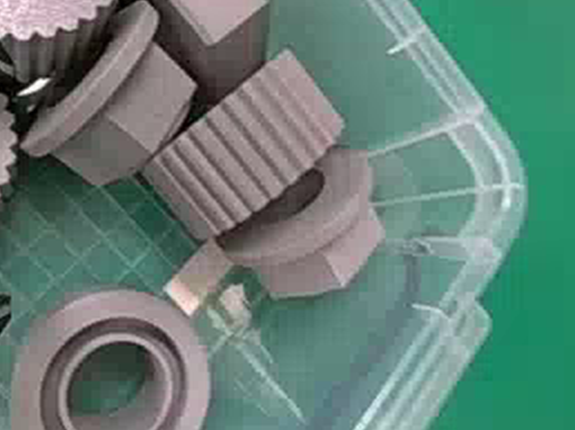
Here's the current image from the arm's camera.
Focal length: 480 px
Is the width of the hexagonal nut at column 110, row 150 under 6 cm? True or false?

True.

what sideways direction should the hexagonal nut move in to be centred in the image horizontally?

Right.

